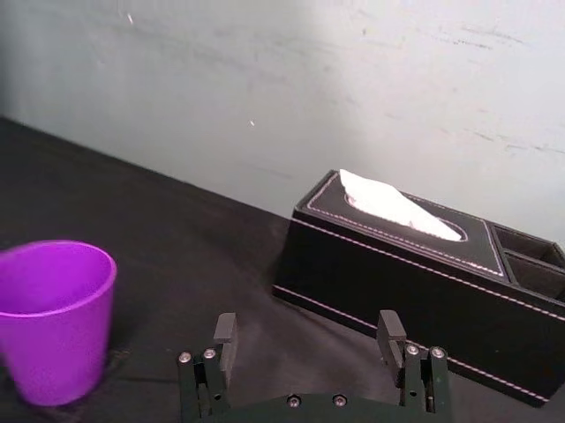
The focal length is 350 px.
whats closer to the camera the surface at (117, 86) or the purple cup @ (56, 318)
The purple cup @ (56, 318)
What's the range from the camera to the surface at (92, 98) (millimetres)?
Approximately 839 mm
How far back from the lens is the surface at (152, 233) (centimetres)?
Approximately 37.9 cm
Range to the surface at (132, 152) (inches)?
Approximately 33.6 in
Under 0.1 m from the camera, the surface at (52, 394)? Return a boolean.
False
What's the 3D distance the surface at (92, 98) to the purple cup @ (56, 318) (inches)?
Approximately 32.9 in
